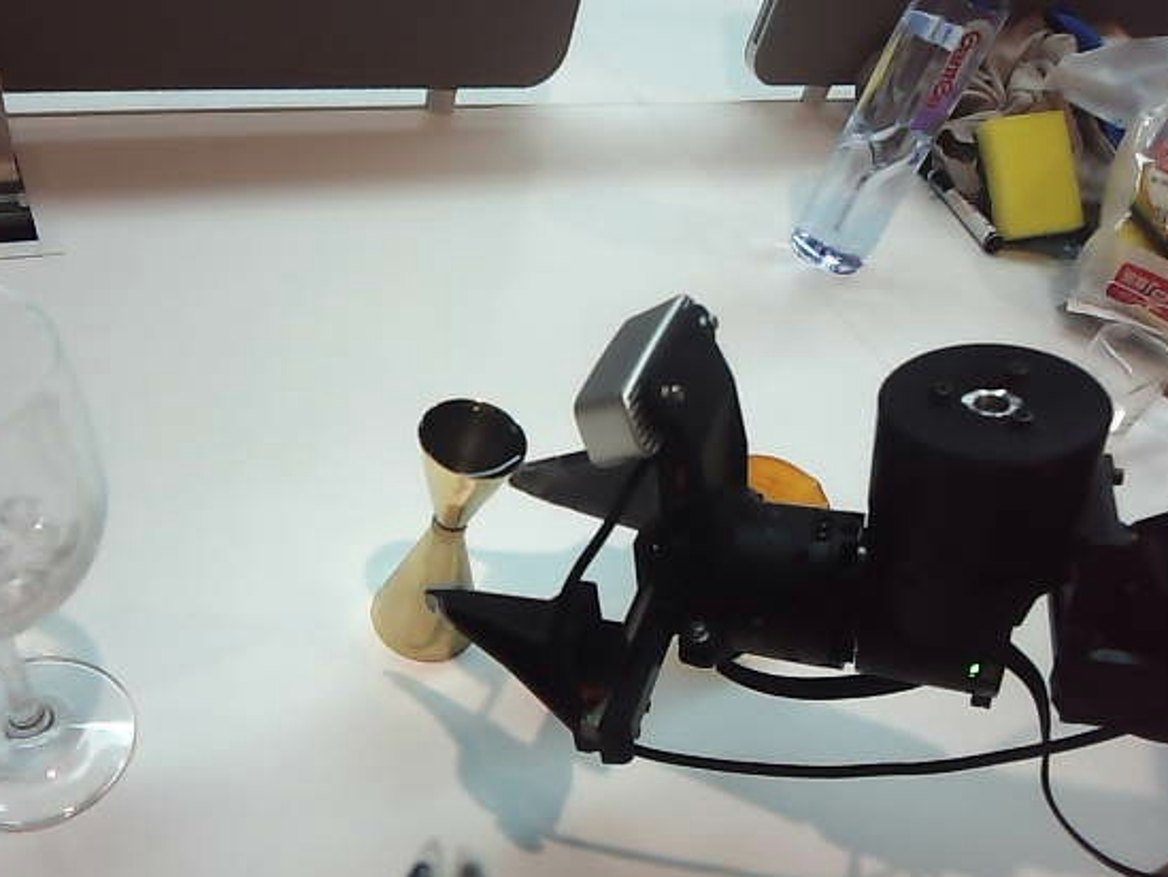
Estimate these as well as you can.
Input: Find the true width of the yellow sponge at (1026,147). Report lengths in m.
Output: 0.075 meters
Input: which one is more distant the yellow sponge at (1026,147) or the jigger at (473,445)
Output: the yellow sponge
